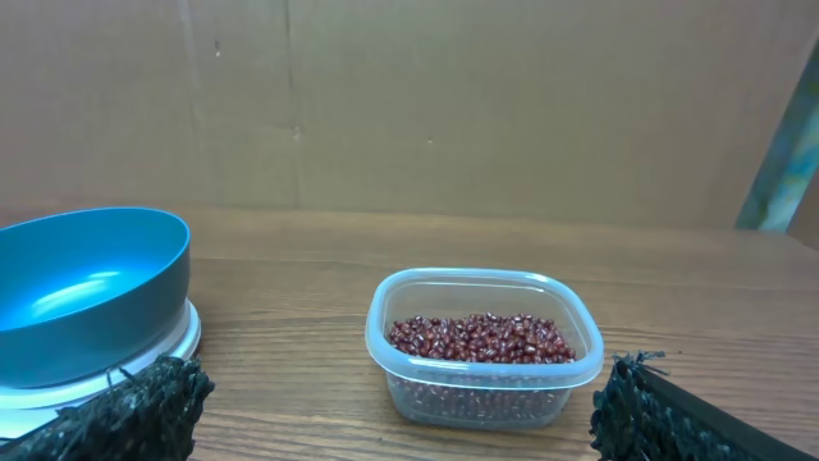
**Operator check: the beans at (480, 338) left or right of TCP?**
right

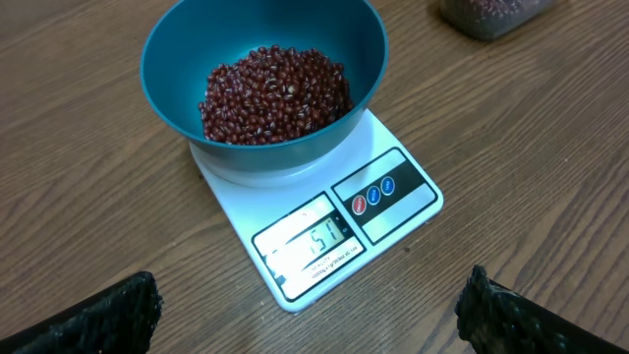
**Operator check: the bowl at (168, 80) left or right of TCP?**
left

